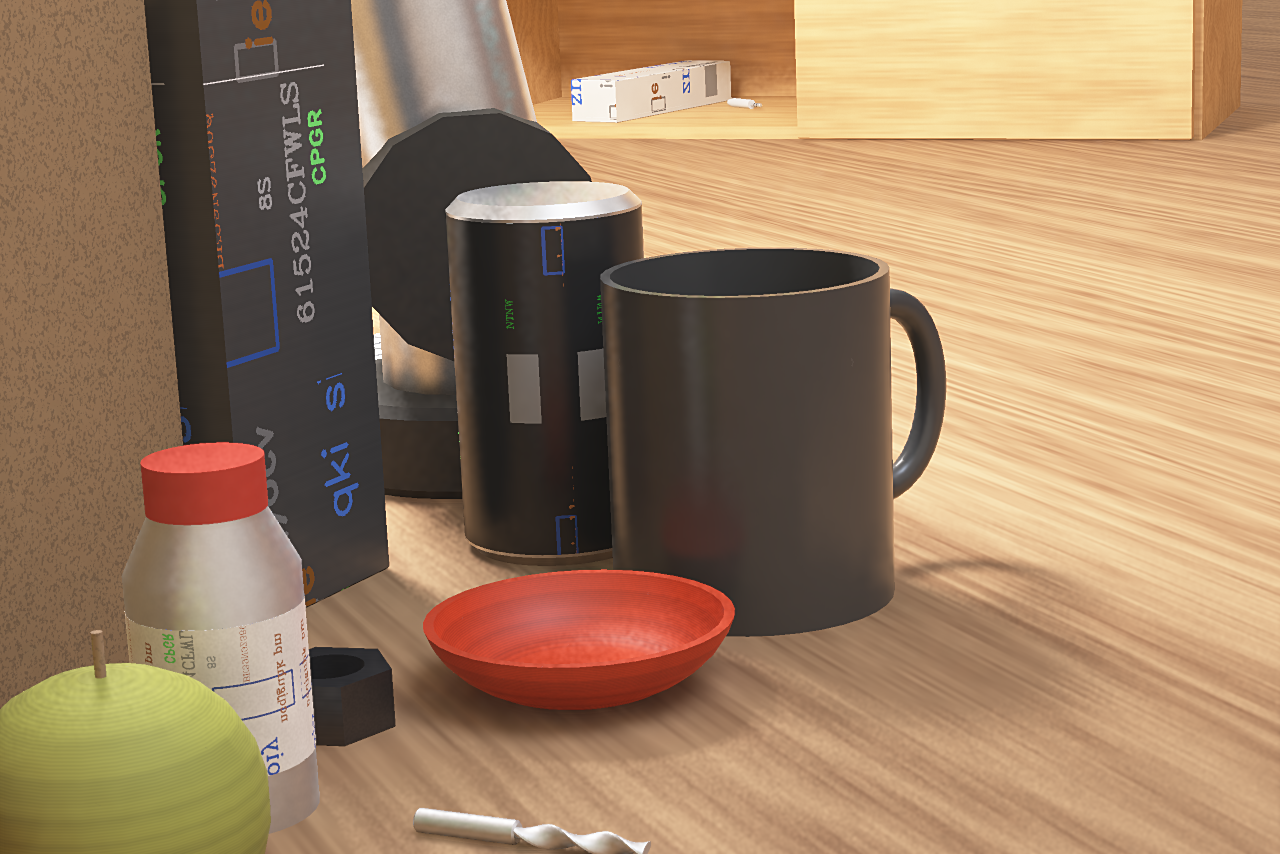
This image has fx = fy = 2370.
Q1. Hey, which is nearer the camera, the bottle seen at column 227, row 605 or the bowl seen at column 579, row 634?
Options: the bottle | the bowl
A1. the bottle

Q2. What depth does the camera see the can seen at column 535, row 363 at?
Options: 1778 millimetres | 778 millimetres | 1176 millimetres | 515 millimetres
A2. 778 millimetres

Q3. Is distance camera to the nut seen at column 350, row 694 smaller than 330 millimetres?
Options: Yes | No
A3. No

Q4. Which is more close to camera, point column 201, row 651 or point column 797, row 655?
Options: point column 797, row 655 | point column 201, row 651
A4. point column 201, row 651

